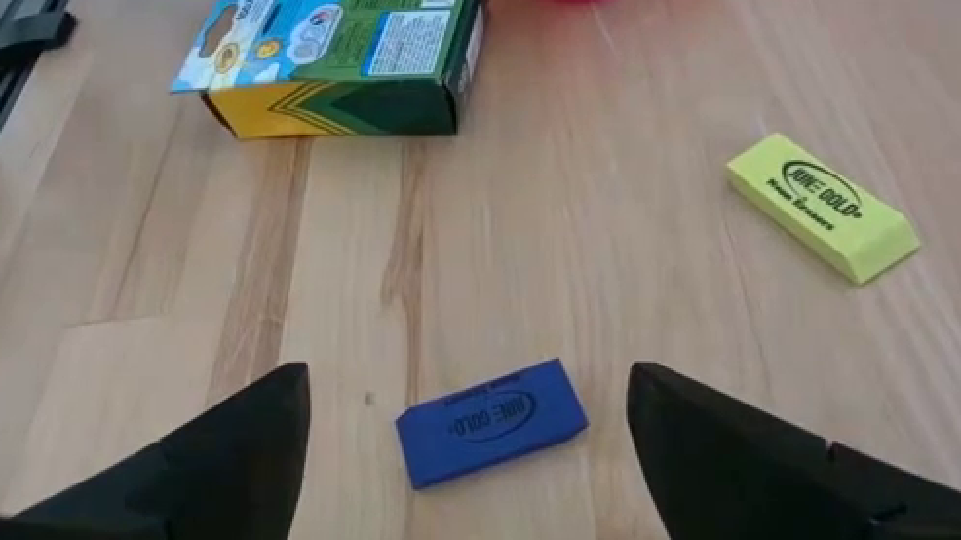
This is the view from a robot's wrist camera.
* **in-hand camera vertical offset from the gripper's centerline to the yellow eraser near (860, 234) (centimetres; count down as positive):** -0.8
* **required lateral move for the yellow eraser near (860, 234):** right
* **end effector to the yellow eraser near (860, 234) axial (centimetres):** 6.3
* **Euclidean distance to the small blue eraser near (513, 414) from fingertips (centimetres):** 6.3
